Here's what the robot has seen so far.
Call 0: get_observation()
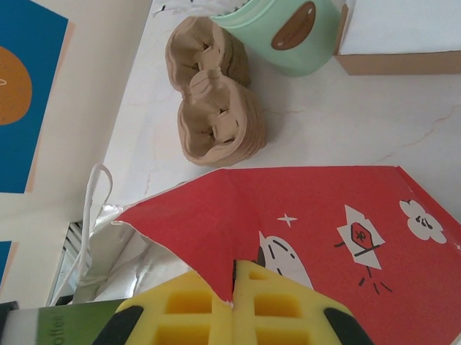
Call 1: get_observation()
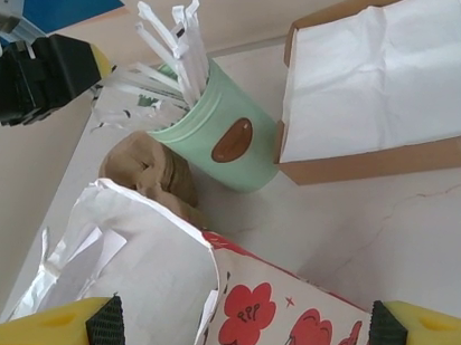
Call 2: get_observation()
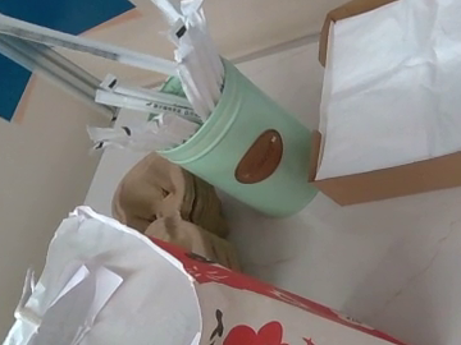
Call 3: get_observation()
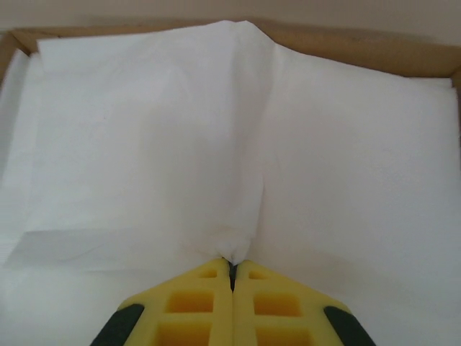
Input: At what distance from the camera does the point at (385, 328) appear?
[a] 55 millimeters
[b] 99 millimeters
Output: [b]
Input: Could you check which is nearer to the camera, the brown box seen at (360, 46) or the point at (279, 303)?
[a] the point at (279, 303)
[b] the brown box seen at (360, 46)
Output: [a]
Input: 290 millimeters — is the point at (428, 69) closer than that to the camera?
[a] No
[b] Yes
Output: [b]
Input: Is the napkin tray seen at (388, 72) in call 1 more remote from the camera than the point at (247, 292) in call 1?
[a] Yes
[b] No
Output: [a]
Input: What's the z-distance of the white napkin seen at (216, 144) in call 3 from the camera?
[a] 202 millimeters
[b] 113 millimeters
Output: [b]
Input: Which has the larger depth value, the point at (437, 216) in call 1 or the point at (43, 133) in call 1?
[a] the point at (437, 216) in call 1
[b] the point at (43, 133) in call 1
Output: [b]
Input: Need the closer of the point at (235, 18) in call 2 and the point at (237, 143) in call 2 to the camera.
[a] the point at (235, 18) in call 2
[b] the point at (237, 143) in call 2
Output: [b]
